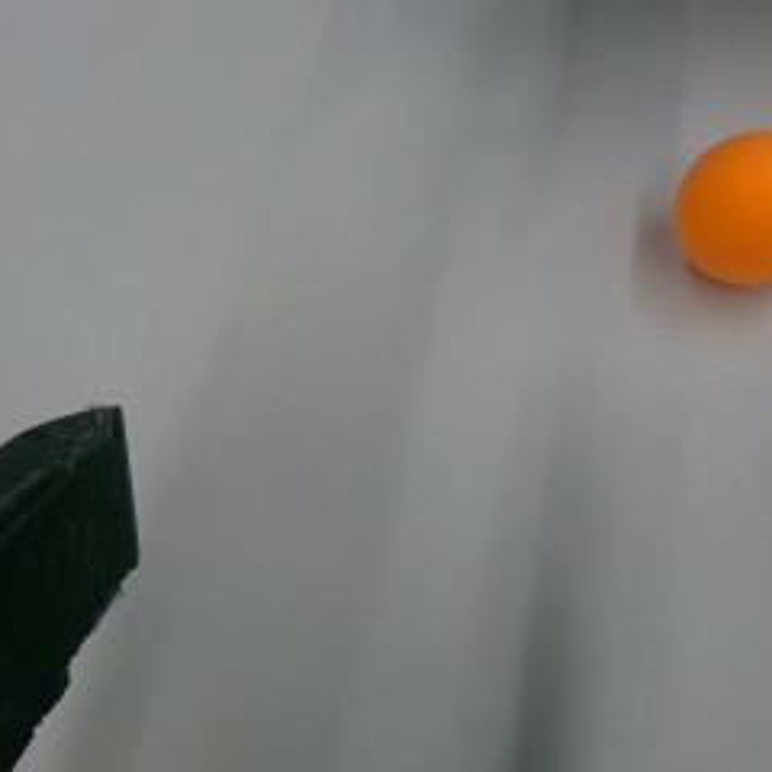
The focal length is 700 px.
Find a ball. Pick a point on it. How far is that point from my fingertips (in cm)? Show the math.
Where the fingertips would meet: at (475, 426), depth ~ 11.2 cm
Ball: at (757, 207), depth ~ 17.2 cm
Forward = object depth - fingertip depth = 17.2 - 11.2 = 6.0 cm
Right of the fingertips ~ 7.6 cm
Down from the fingertips ~ -5.1 cm
Straight-line distance = sqrt(forward**2 + right**2 + down**2) = sqrt(6.0**2 + 7.6**2 + (-5.1)**2) = 10.9 cm
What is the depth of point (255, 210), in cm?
24.4
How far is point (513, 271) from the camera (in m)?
0.21
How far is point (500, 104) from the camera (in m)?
0.24
